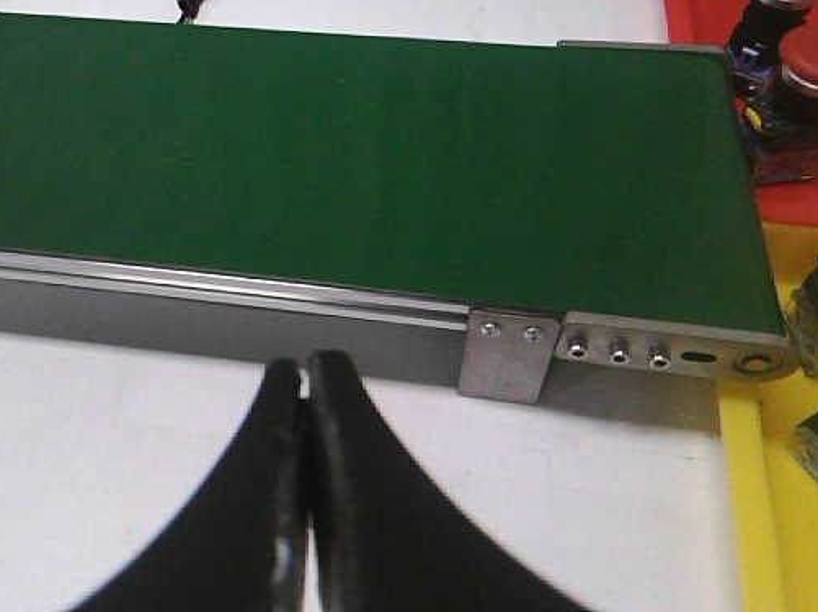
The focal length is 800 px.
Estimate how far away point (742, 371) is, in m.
0.290
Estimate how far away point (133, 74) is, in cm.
39.1
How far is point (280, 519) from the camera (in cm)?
7.4
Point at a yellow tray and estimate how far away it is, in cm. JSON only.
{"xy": [779, 501], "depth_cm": 30.8}
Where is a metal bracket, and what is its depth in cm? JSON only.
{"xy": [510, 346], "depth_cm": 30.8}
